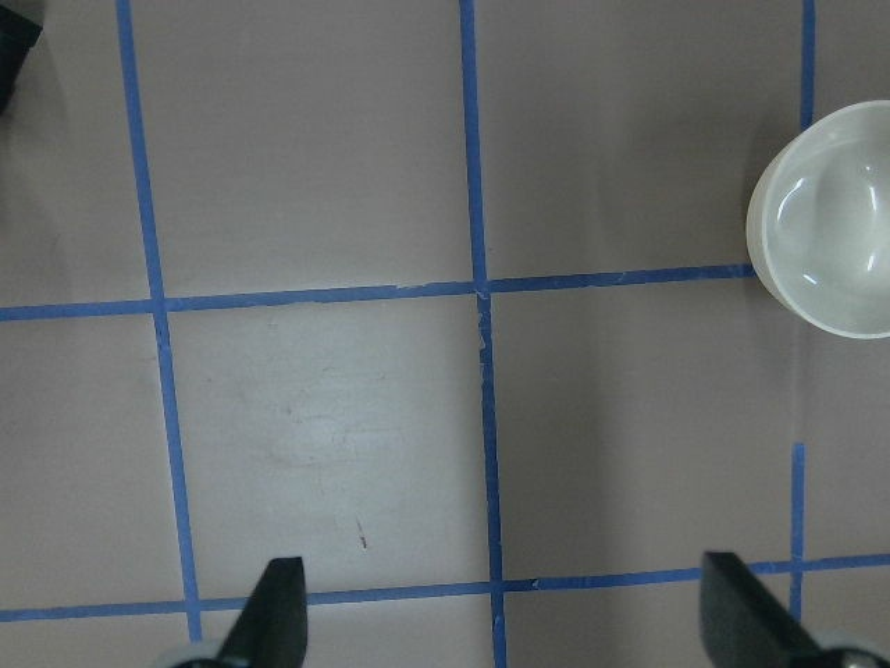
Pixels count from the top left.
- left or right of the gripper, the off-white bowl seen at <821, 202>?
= right
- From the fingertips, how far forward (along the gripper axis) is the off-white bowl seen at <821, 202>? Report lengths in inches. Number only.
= 13.0
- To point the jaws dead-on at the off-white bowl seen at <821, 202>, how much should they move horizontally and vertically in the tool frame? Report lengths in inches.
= 10.2 to the right, then 4.7 up
